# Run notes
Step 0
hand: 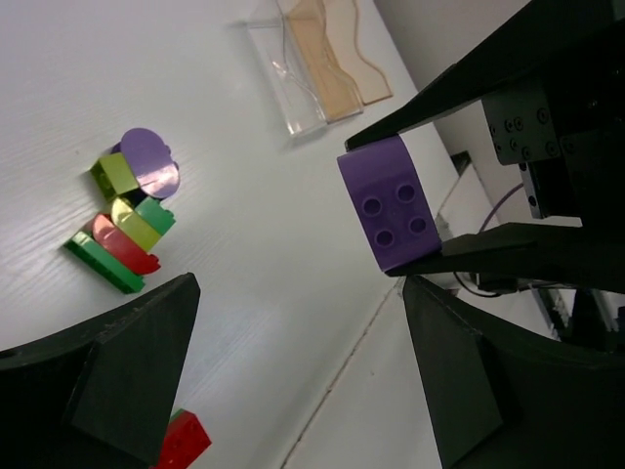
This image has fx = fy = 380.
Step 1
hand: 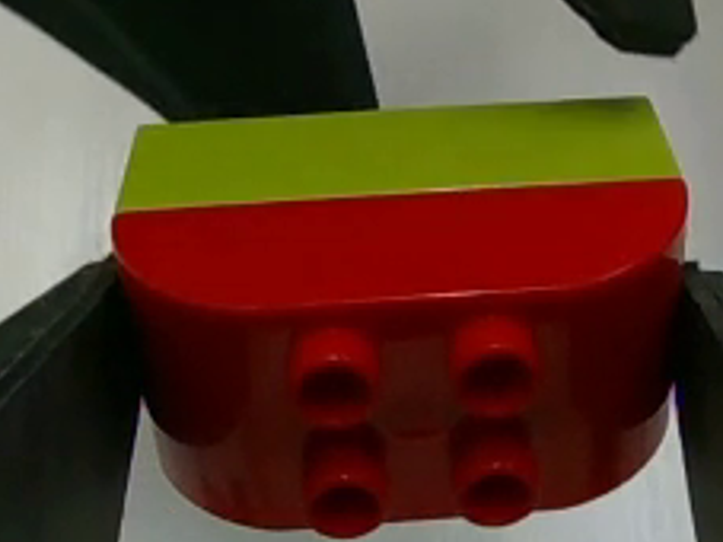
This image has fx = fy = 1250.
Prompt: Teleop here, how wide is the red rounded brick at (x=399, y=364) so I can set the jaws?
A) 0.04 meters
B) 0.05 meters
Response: A

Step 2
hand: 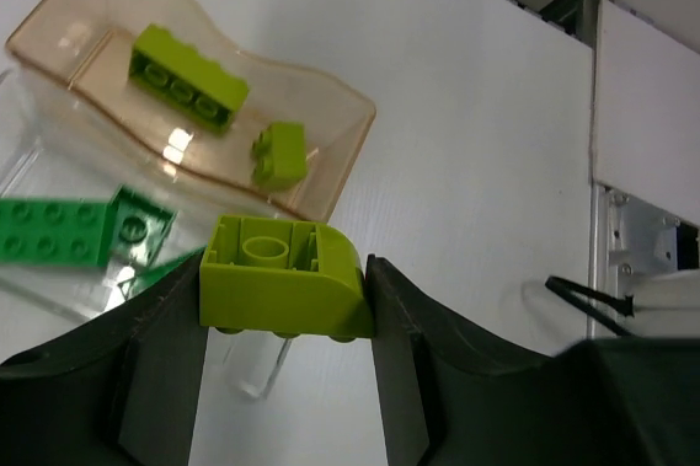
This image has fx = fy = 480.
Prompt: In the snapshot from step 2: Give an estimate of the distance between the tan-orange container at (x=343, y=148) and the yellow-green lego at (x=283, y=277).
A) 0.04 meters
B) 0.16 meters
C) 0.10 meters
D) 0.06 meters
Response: B

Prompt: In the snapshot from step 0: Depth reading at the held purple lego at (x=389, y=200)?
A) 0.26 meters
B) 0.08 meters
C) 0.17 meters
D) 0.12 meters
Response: C

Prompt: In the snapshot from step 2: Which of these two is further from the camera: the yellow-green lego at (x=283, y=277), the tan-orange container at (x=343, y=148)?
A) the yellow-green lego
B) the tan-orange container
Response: B

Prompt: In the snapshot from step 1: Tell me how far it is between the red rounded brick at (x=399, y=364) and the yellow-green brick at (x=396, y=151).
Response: 0.03 meters

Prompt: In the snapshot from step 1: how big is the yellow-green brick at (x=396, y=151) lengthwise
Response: 0.06 meters

